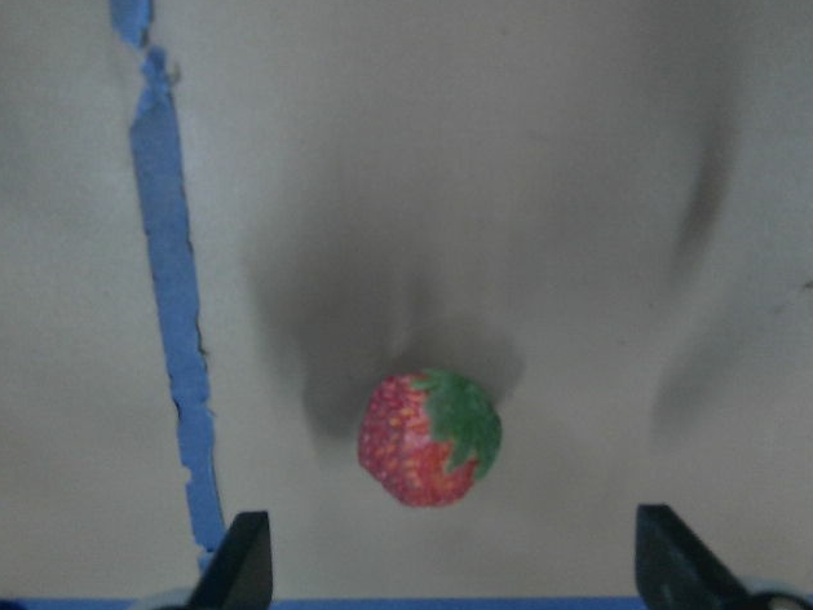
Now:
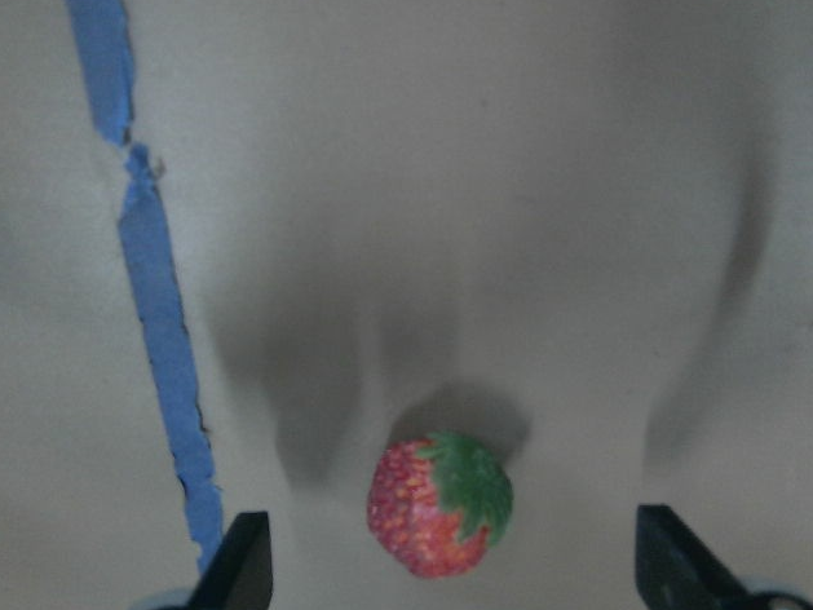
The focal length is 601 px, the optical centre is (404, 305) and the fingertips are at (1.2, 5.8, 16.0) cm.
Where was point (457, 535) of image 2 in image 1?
[446, 465]
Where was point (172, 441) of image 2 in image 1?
[169, 361]
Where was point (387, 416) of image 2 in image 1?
[383, 351]
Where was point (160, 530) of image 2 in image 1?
[152, 452]
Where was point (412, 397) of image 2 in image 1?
[410, 333]
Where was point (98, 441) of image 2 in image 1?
[96, 356]
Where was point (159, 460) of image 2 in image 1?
[155, 380]
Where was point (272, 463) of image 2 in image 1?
[267, 390]
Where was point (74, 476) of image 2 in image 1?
[69, 390]
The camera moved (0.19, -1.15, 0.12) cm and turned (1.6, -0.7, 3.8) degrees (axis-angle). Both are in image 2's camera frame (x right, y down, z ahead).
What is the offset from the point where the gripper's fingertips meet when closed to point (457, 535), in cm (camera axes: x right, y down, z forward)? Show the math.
Same point in image 1: (446, 465)
Lens distortion: small
Without the rotation = (446, 465) rotated by (-1.6, 0.7, -3.8) degrees = (465, 480)
Shift in y = 480 - 535 = -55 px
Pixels from centre = 480 - 305 = 175 px
Depth = (focal length * move down - pixels from centre * move ahead) / shift = (601 * (-1.15) - 175 * 0.12) / (-55) = (-691.15 - 21) / (-55) = -712.15 / (-55) = 12.9 cm
Right of the camera = (x - centre x) * depth / focal length = (457 - 404) * 12.9 / 601 = 1.1 cm
Down from the camera = (y - centre y) * depth / focal length = (535 - 305) * 12.9 / 601 = 4.9 cm
Offset = (right, down, depth) - fingertips = (1.1, 4.9, 12.9) - (1.2, 5.8, 16.0) = (-0.1, -0.9, -3.1) cm
If I closed now, would that point be between the fingertips? maybe
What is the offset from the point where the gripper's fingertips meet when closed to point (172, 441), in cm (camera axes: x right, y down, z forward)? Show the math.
Same point in image 1: (169, 361)
Lens distortion: small
Without the rotation = (169, 361) rotated by (-1.6, 0.7, -3.8) degrees = (181, 393)
Shift in y = 393 - 441 = -48 px
Pixels from centre = 393 - 305 = 88 px
Depth = (focal length * move down - pixels from centre * move ahead) / shift = (601 * (-1.15) - 88 * 0.12) / (-48) = (-691.15 - 10.56) / (-48) = -701.71 / (-48) = 14.6 cm
Right of the camera = (x - centre x) * depth / focal length = (172 - 404) * 14.6 / 601 = -5.6 cm
Down from the camera = (y - centre y) * depth / focal length = (441 - 305) * 14.6 / 601 = 3.3 cm
Offset = (right, down, depth) - fingertips = (-5.6, 3.3, 14.6) - (1.2, 5.8, 16.0) = (-6.8, -2.5, -1.4) cm
If I closed now, would that point be between the fingertips? no
